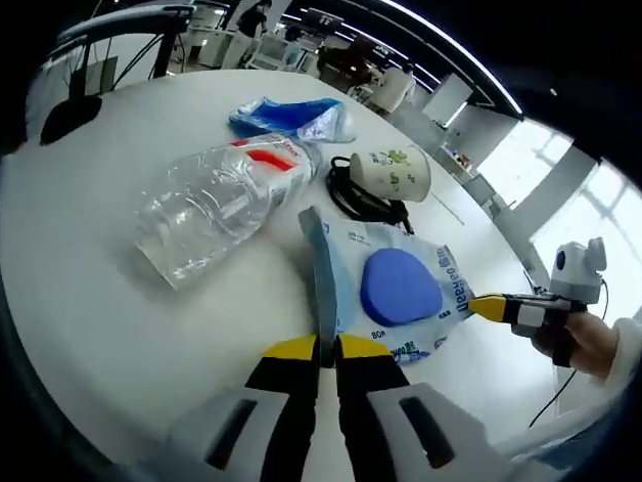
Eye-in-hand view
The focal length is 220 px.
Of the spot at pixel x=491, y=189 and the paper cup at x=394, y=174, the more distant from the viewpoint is the spot at pixel x=491, y=189.
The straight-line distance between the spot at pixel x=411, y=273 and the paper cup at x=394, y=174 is 103 millimeters.
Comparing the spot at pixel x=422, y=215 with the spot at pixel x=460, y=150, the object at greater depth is the spot at pixel x=460, y=150.
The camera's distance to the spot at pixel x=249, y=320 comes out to 112 millimeters.
